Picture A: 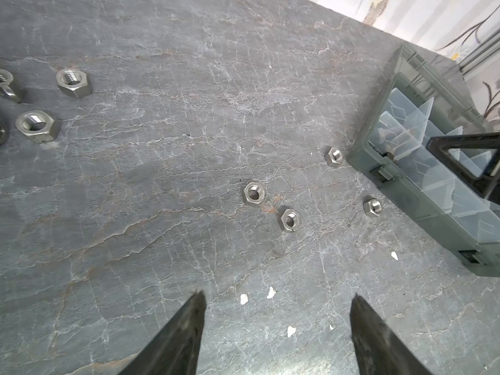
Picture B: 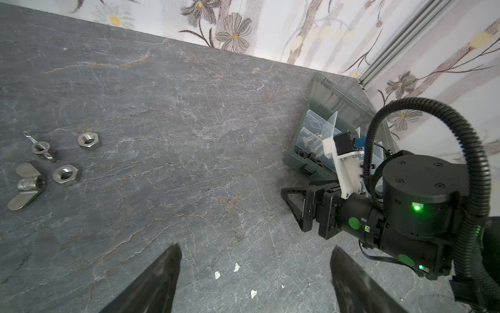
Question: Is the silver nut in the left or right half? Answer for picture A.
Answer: left

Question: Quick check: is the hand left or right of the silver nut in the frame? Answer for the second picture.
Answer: right

